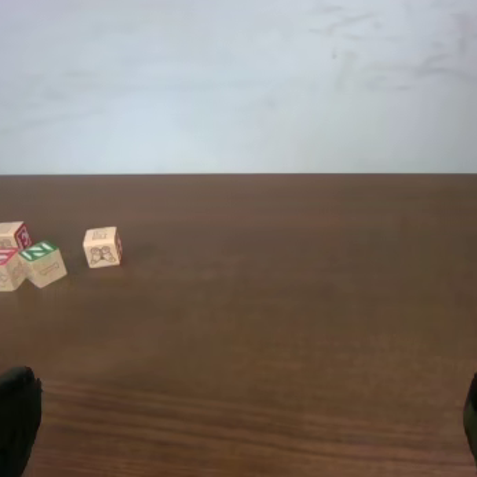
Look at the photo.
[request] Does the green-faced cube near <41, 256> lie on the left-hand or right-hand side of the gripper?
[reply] Left
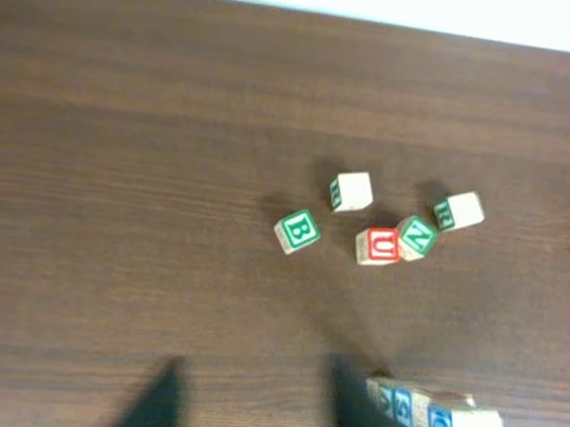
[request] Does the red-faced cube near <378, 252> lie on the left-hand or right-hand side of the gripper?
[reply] Right
